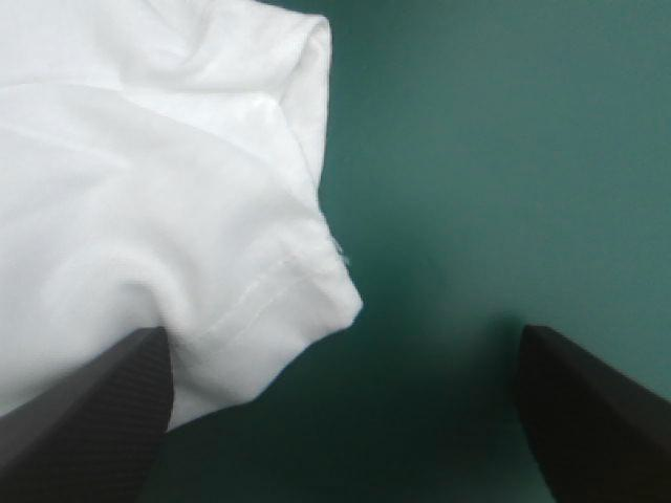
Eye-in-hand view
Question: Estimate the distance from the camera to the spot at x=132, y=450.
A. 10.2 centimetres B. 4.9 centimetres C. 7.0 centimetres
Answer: A. 10.2 centimetres

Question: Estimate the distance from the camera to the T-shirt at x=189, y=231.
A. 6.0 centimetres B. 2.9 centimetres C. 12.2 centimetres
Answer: C. 12.2 centimetres

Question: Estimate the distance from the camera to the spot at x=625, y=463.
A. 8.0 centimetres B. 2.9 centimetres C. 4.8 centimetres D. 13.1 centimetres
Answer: A. 8.0 centimetres

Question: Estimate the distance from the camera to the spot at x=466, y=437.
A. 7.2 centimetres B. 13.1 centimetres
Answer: B. 13.1 centimetres

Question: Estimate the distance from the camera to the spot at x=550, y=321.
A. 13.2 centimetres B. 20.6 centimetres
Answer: A. 13.2 centimetres

